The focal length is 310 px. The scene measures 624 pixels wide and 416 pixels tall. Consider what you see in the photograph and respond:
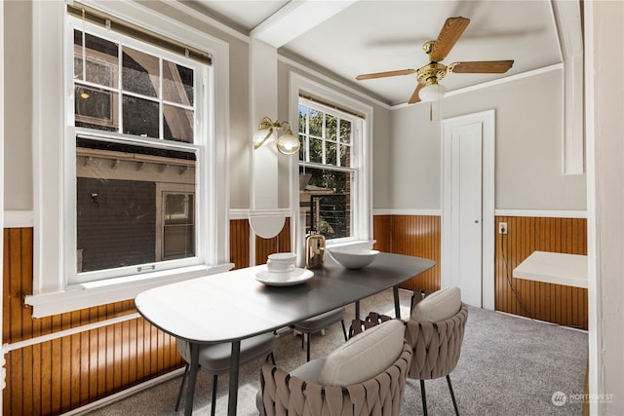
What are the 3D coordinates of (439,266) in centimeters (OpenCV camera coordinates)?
(163, 75, 393)

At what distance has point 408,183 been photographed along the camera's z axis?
4242 millimetres

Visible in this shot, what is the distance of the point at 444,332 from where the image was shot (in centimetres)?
138

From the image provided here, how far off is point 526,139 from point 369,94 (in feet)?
6.06

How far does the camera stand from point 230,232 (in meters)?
2.51

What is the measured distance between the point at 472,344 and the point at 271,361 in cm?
174

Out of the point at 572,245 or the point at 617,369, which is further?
the point at 572,245

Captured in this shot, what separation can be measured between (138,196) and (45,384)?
1169 mm

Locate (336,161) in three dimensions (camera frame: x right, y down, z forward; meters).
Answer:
(0.30, -0.57, 3.73)

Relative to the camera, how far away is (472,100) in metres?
3.65

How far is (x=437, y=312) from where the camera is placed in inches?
56.1

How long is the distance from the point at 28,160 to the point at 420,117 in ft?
13.0

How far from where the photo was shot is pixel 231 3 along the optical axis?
89.0 inches

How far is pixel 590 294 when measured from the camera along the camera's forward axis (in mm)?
484

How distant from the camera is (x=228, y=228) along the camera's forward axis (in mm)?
2484

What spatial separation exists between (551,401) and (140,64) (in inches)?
136

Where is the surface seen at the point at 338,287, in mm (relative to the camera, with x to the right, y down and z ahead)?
(131, 389, 1494)

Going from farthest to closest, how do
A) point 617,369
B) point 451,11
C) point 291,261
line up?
1. point 451,11
2. point 291,261
3. point 617,369

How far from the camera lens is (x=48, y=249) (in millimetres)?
1679

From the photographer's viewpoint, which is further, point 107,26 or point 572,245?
point 572,245

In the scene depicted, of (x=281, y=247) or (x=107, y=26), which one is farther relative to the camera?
(x=281, y=247)

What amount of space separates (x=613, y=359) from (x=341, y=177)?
3.45 meters

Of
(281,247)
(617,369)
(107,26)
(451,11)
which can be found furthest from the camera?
(281,247)
